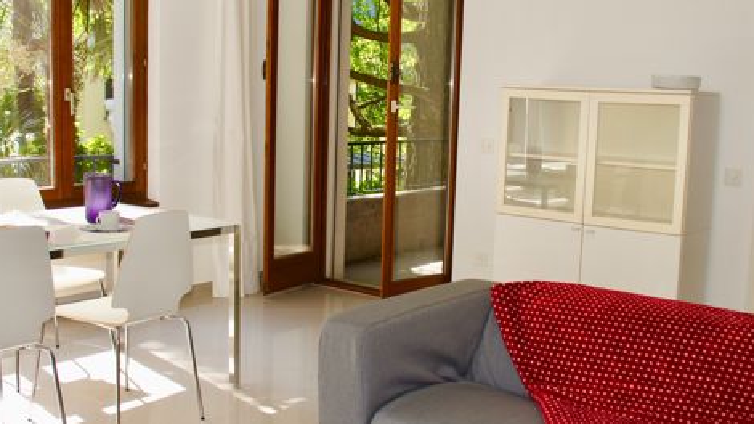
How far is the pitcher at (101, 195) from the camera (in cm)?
375.5
